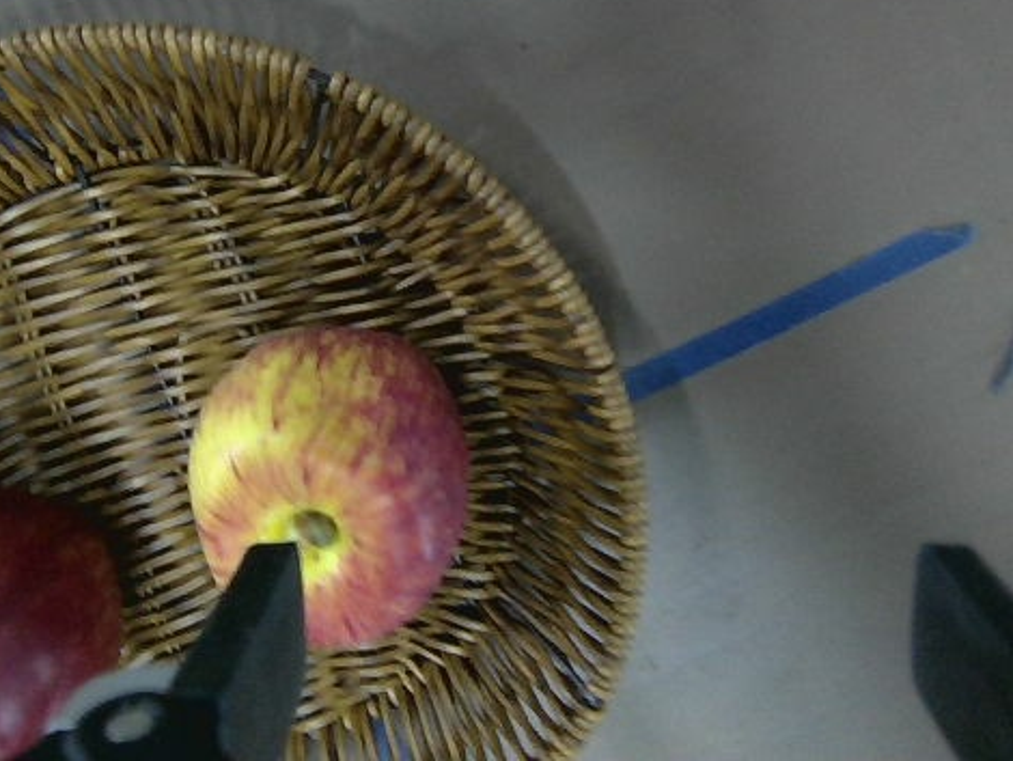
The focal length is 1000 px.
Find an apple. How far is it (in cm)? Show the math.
Location: (328, 443)
Endpoints: (328, 326), (328, 647)
Size in pixels = 647 − 326 = 321 px
Actual size ≈ 7.3 cm
Depth = focal length × actual size / size in pixels = 1000 × 7.3 / 321 = 22.7 cm
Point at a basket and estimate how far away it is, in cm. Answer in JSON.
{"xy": [63, 220], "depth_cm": 25.6}
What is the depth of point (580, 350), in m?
0.250
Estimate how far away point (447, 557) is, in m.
0.231
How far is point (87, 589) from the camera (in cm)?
25.1
